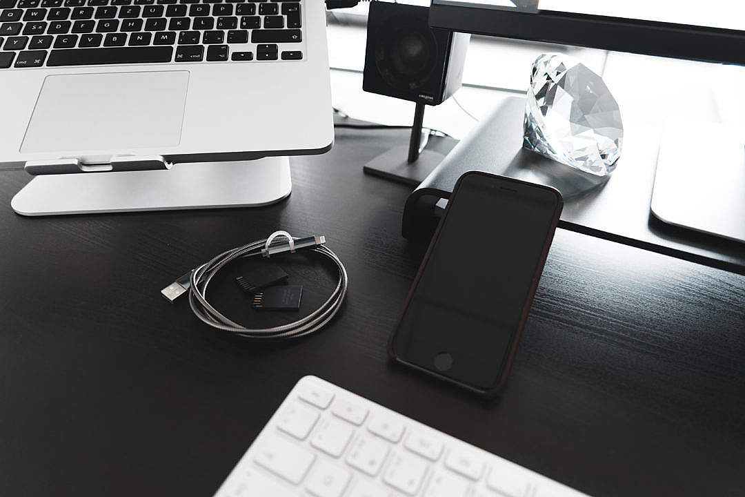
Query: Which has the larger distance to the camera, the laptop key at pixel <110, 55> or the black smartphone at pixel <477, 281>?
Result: the laptop key
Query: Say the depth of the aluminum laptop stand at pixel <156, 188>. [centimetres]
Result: 53.6 cm
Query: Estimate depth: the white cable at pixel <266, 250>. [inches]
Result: 18.7 in
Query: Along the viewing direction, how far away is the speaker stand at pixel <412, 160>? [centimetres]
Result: 58.5 cm
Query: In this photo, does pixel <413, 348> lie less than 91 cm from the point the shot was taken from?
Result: yes
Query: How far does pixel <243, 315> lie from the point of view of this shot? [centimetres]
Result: 43.7 cm
